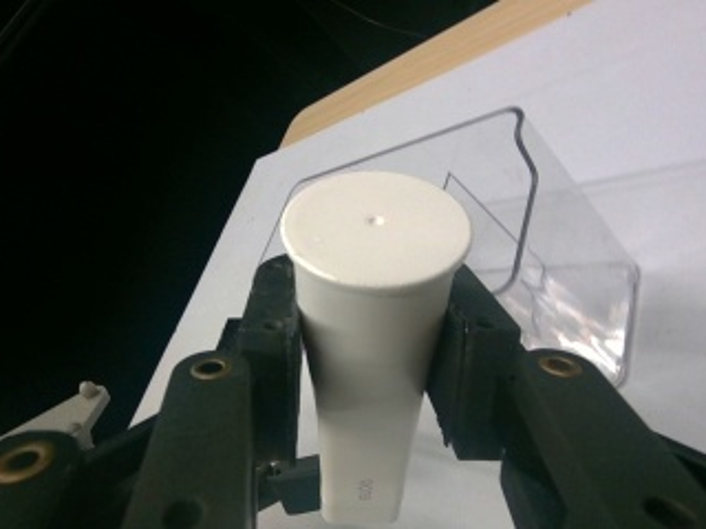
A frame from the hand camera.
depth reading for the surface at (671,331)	7.4in.
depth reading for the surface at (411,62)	19.6in.
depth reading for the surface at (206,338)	18.5in.
